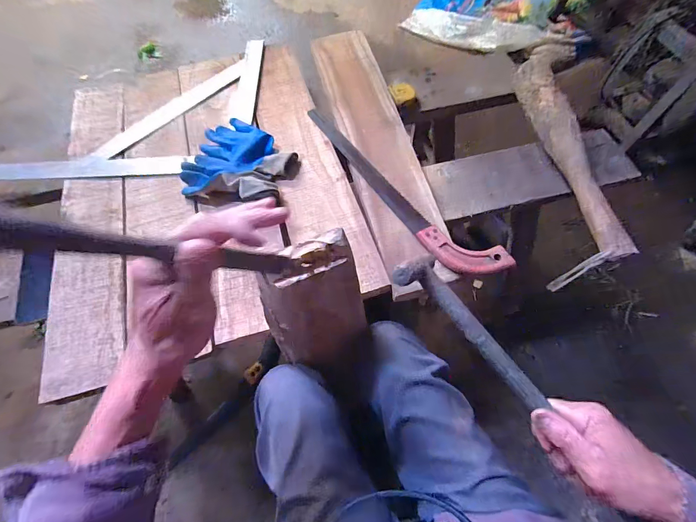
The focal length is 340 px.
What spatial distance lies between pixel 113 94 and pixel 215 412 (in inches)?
32.53

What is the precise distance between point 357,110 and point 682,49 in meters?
1.129

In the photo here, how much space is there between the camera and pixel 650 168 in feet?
3.609

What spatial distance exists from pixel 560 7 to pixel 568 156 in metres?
1.329

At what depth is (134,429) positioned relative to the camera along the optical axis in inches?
9.63

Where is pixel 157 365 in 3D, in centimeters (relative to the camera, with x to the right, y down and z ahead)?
(-13.7, 7.5, 24.7)

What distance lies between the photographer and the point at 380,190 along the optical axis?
0.624m

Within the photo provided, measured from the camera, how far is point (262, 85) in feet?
2.509

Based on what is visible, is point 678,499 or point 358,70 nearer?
point 678,499

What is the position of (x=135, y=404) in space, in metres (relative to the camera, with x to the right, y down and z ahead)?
(-0.150, 0.101, 0.243)

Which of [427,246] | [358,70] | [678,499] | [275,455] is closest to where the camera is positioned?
[678,499]

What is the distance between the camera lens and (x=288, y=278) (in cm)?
38.8

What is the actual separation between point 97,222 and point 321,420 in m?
0.521

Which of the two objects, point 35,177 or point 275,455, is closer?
point 275,455

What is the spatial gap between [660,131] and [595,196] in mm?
796

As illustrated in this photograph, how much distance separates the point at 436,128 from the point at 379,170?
34.8 cm

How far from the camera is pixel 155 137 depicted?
71.1 cm

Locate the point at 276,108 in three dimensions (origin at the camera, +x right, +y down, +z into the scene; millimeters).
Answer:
(-153, -325, 733)

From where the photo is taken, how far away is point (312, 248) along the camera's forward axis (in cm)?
38.7

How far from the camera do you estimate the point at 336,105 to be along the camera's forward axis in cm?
72.6

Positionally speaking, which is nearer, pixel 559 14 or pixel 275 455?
pixel 275 455

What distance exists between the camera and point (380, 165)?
0.663 m

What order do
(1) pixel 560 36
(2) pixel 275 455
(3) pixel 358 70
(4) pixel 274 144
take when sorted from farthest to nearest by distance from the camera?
(1) pixel 560 36 → (3) pixel 358 70 → (4) pixel 274 144 → (2) pixel 275 455
